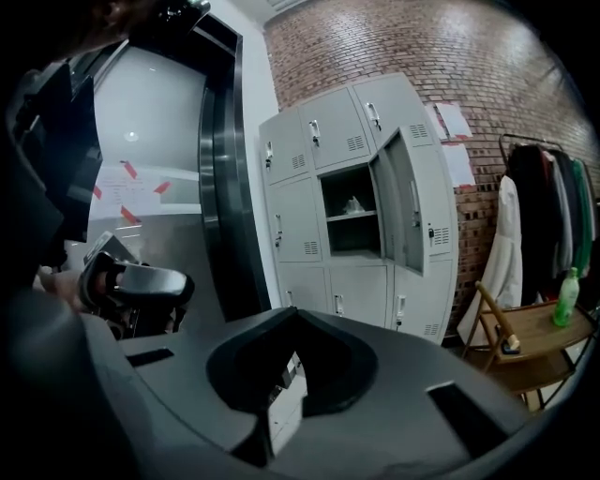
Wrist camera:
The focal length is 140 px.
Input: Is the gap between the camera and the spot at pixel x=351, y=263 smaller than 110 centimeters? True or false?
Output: True
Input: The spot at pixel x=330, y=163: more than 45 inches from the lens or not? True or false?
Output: False
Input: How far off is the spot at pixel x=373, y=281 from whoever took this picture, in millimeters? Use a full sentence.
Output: Seen from the camera, the spot at pixel x=373, y=281 lies at a depth of 589 millimeters.
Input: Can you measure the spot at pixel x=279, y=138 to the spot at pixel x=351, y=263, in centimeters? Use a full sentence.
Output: A string stretched from the spot at pixel x=279, y=138 to the spot at pixel x=351, y=263 would measure 79.3 centimeters.
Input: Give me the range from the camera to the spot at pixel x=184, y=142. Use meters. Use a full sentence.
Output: Looking through the camera, the spot at pixel x=184, y=142 is about 0.589 meters away.
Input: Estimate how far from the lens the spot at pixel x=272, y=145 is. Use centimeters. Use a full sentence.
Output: From where the picture was taken, the spot at pixel x=272, y=145 is about 75.0 centimeters away.
